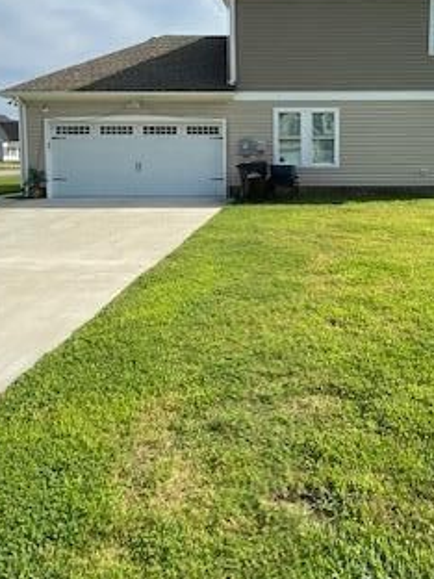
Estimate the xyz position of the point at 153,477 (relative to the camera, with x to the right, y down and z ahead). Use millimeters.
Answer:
(-274, 852, 2840)

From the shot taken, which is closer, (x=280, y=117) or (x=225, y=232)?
(x=225, y=232)

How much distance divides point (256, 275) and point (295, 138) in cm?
852

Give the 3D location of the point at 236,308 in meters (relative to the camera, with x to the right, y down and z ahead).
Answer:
(0.20, 0.14, 4.99)

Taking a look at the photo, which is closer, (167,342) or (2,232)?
(167,342)

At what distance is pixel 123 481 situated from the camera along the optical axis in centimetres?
283

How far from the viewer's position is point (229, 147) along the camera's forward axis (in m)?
13.8

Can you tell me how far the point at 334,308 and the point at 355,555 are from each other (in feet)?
9.10

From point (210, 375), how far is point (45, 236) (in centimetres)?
630

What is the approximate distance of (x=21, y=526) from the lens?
2.60 metres

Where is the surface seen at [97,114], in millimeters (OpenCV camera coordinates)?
(-3129, -4690, 14125)

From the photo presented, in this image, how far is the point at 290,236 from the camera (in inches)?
323

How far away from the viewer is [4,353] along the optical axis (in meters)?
4.50

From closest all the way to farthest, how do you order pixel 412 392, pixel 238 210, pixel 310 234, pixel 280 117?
1. pixel 412 392
2. pixel 310 234
3. pixel 238 210
4. pixel 280 117

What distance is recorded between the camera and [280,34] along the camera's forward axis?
504 inches

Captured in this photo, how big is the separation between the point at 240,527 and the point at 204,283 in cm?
359

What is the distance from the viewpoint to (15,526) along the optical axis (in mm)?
2597

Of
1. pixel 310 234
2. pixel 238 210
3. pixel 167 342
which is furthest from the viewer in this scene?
pixel 238 210

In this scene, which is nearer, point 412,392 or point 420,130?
point 412,392

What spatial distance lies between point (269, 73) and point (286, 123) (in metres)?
1.38

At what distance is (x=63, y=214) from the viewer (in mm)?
11840

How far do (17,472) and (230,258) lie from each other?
14.1 feet

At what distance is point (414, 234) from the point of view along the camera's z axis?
801 cm
